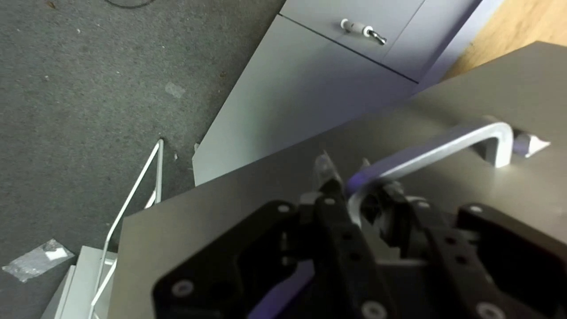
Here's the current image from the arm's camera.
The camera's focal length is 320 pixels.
Query: distance camera the surface at x=60, y=24
[inches] Roughly is fine. Write numbers in words.
Result: forty-one inches
Query: Tell me how far it is between the surface at x=95, y=78 and the surface at x=199, y=39. [inches] Roughly is fine. Write numbers in words.
Result: fifteen inches
Query: Checking: how far is the surface at x=105, y=22 from my camera right now, in inches? Roughly is fine. Write numbers in words.
Result: forty-two inches
Query: camera to the surface at x=199, y=39 longer than camera to the surface at x=421, y=235? True or false?
Result: true
Query: Quick check: how far is the surface at x=105, y=22 from the surface at x=19, y=35, in inches? Roughly is fine. Write numbers in words.
Result: ten inches
